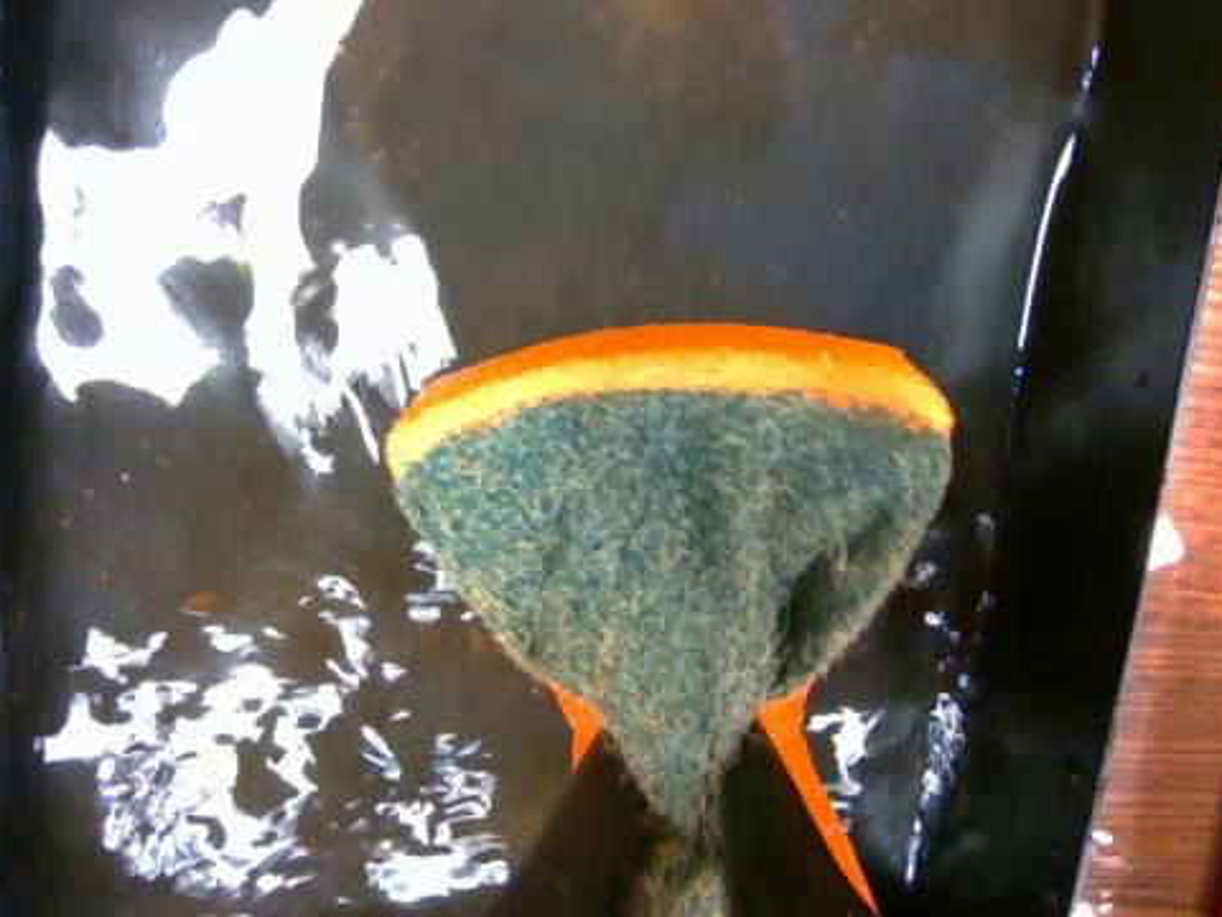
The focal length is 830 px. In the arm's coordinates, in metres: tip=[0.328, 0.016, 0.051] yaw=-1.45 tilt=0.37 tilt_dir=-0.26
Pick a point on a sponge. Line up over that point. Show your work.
Sponge: pixel (670, 480)
Spot straight below the gripper: (681, 753)
Offset right in the image: about -0.002 m
Offset up in the image: about 0.032 m
Image right, in the arm's axes = (cos(yaw), sin(yaw)) = (cos(-1.45), sin(-1.45)) = (0.121, -0.993)
Image up, in the arm's axes = (-sin(yaw), cos(yaw)) = (0.993, 0.121)
Move = offset right * image right + offset up * image up = -0.002 * (0.121, -0.993) + 0.032 * (0.993, 0.121) = (0.032, 0.006) m
Target = tip + move = (0.328, 0.016) + (0.032, 0.006) = (0.360, 0.022) m
Length of the move = sqrt(0.032^2 + 0.006^2) = 0.033 m
Lined up before the move (within 0.02 m)? 0.033 >= 0.02, so no
